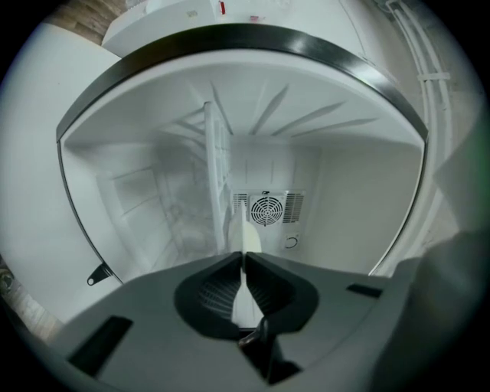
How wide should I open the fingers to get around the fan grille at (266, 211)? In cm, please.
7.9

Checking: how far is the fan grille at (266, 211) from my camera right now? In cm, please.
28.3

